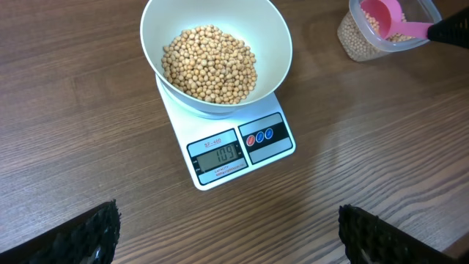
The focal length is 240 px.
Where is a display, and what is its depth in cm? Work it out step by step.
Position in the image: (218, 157)
Edges: (199, 165), (235, 150)
Apparent span = √((235 − 199)² + (165 − 150)²) = 39 px
True span ≈ 5.1 cm
Depth = focal length × true span ÷ apparent span = 240 × 5.1 ÷ 39 = 31.4 cm
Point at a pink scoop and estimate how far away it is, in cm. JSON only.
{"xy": [391, 14], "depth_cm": 35.2}
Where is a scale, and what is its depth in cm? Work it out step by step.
Position in the image: (233, 142)
Edges: (176, 135), (274, 95)
Apparent span = √((274 − 176)² + (135 − 95)²) = 106 px
True span ≈ 14.8 cm
Depth = focal length × true span ÷ apparent span = 240 × 14.8 ÷ 106 = 33.5 cm
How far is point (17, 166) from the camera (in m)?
0.272
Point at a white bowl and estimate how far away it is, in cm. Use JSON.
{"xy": [246, 18], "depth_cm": 31.5}
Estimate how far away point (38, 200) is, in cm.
26.7
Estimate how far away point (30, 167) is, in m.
0.274
